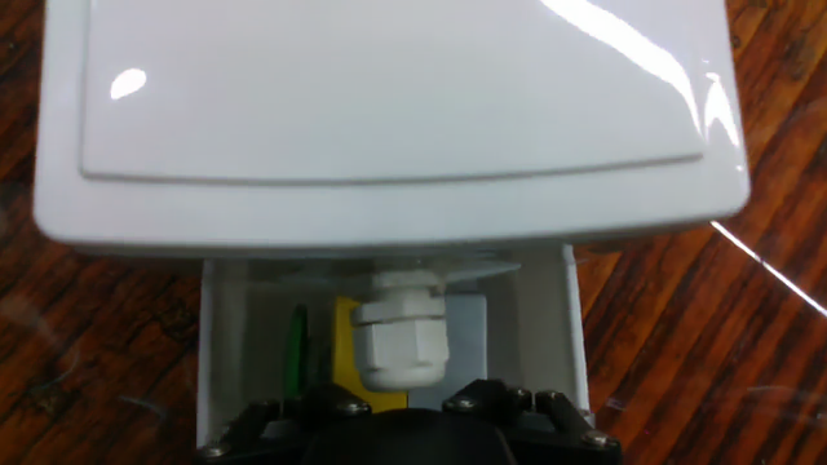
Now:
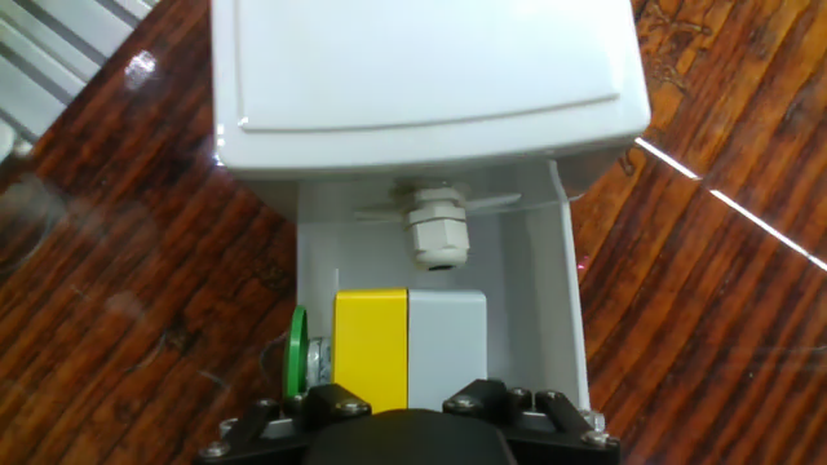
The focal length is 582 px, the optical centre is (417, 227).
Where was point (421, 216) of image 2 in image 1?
[381, 313]
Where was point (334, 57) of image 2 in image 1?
[247, 59]
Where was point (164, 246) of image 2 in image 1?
[36, 274]
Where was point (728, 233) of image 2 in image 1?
[746, 287]
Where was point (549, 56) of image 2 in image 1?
[601, 82]
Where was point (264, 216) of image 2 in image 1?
hidden
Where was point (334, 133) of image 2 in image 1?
[241, 189]
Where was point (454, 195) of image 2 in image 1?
[431, 280]
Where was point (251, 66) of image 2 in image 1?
[102, 65]
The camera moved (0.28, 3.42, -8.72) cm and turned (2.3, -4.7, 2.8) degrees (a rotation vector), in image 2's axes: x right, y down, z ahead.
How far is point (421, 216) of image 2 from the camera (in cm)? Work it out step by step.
In image 1: (381, 313)
Lens distortion: small
Corrected for the turn = (381, 313) rotated by (-2.3, 4.7, -2.8) degrees = (434, 337)
Parallax in y = 337 − 216 = 121 px
Pixels from centre = 337 − 227 = 110 px
Depth = (focal length × move down − pixels from centre × move ahead) / parallax = (582 × 3.42 − 110 × (-8.72)) / 121 = (1990.44 − (-959.2)) / 121 = 2949.64 / 121 = 24.4 cm
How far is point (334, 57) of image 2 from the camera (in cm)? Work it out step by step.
In image 1: (247, 59)
Lens distortion: small
Corrected for the turn = (247, 59) rotated by (-2.3, 4.7, -2.8) degrees = (292, 94)
Parallax in x = 292 − 334 = -42 px
Pixels from centre = 292 − 417 = -125 px
Depth = (focal length × move right − pixels from centre × move ahead) / parallax = (582 × 0.28 − (-125) × (-8.72)) / (-42) = (162.96 − 1090) / (-42) = -927.04 / (-42) = 22.1 cm
